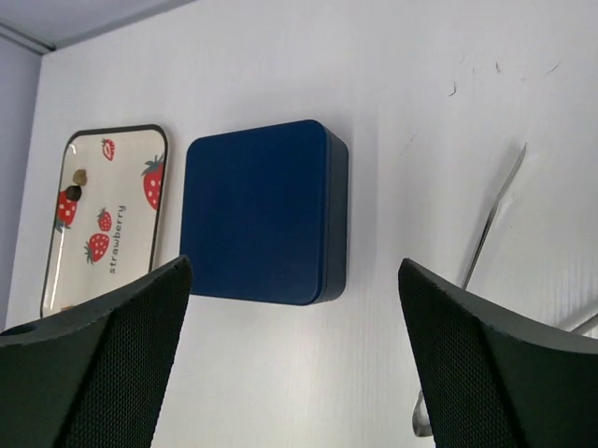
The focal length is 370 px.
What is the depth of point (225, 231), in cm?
39.1
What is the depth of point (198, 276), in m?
0.403
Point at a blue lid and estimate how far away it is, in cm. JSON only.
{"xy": [256, 182], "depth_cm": 38.0}
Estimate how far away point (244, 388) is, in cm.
43.6
